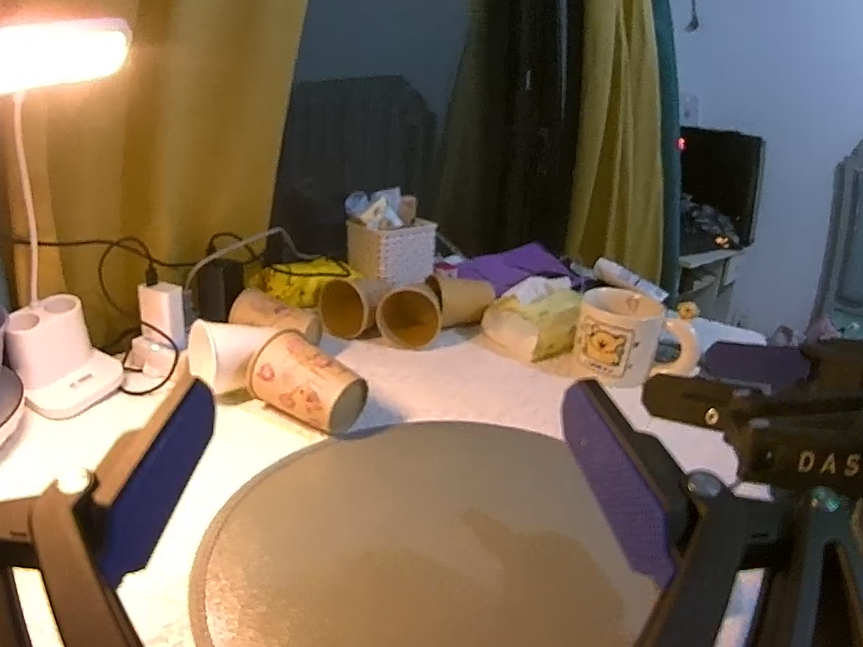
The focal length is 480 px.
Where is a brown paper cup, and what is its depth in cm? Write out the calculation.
Pixel: (294, 377)
Opposite edges: (258, 352), (355, 420)
Size in pixels = √((355 − 258)² + (420 − 352)²) = 118 px
Real size ≈ 9.8 cm
Distance = focal length × real size ÷ size in pixels = 480 × 9.8 ÷ 118 = 39.9 cm
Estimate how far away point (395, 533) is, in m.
0.263
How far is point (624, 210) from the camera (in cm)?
117.0
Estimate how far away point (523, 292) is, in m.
0.545
